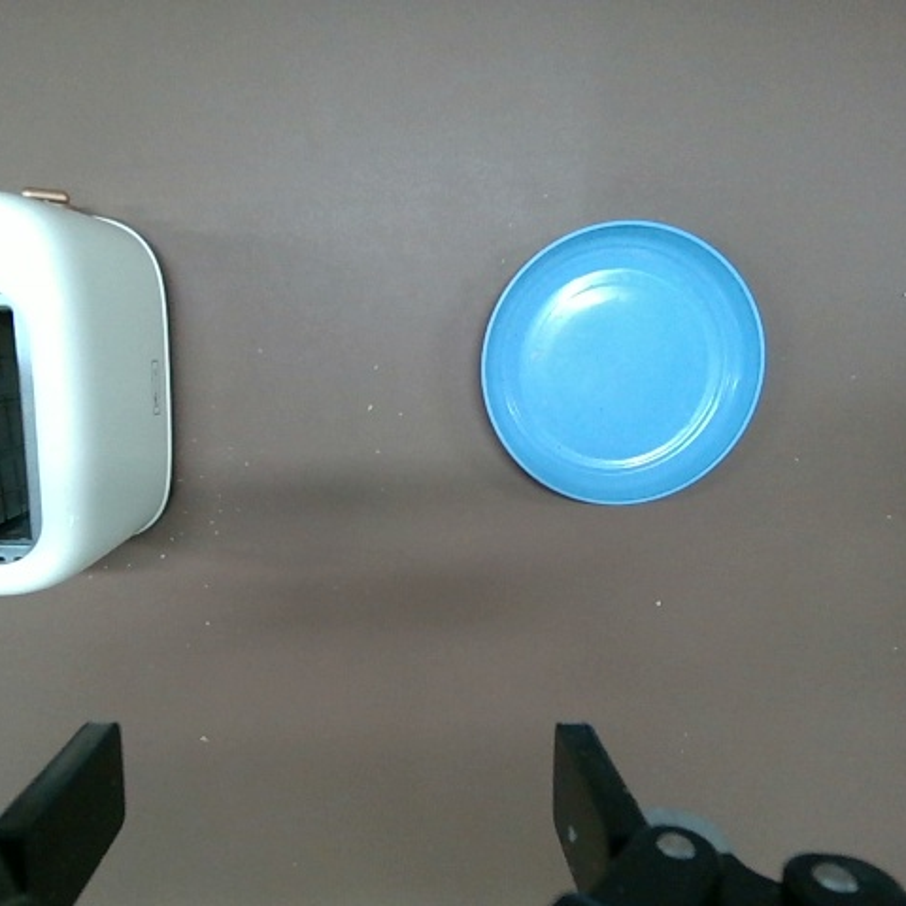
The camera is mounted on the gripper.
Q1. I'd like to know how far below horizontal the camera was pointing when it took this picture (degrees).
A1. 80°

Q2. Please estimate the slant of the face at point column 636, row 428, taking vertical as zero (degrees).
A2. 89°

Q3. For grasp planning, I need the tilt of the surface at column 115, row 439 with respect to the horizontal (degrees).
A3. 89°

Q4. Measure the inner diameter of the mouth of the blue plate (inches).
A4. 7 inches

